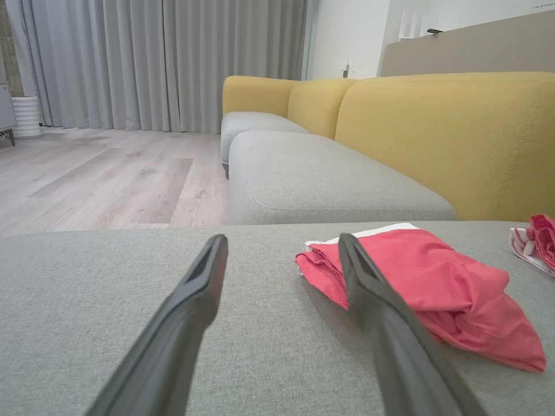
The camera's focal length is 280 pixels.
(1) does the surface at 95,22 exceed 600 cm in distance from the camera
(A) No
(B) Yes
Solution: (A) No
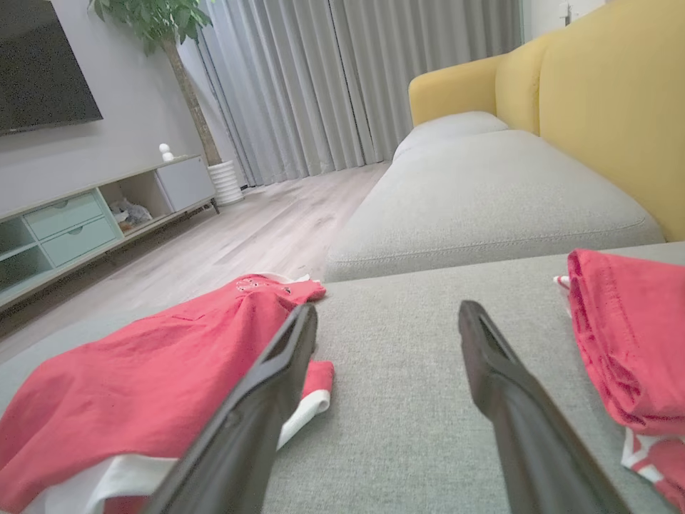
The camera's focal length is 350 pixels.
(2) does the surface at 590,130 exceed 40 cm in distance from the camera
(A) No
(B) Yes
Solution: (B) Yes
